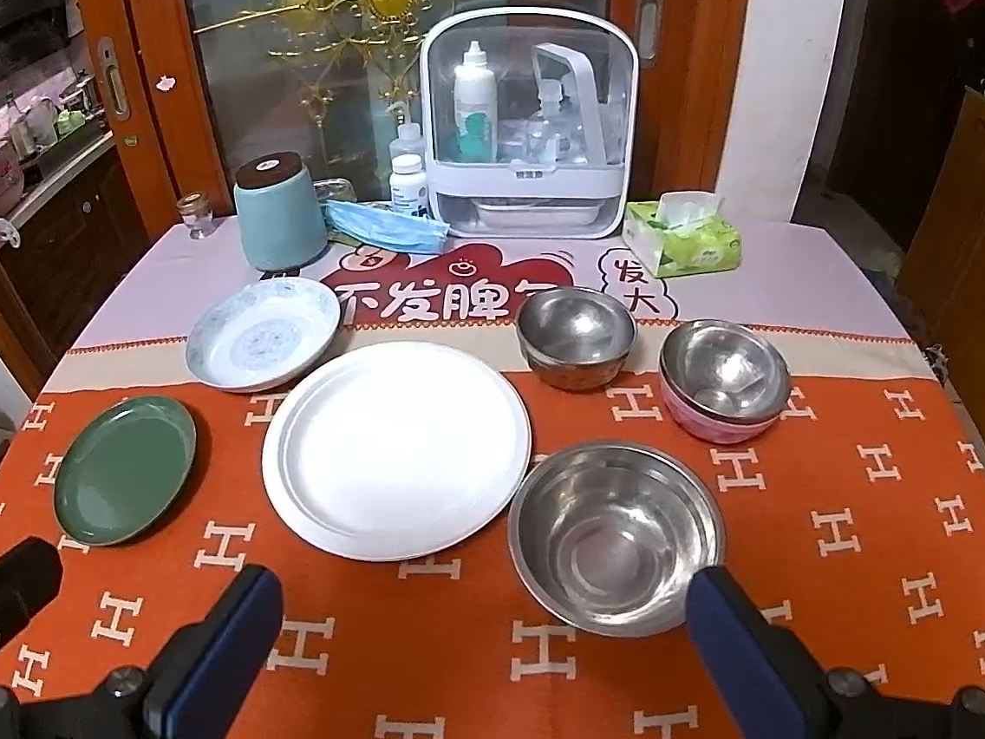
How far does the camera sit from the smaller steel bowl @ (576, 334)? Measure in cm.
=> 49.4
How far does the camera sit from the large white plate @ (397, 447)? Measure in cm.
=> 44.9
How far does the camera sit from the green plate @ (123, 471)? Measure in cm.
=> 42.8
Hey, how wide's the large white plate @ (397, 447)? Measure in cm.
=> 22.6
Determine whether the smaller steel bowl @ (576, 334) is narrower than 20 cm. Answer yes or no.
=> Yes
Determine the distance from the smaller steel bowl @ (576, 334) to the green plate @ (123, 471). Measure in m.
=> 0.462
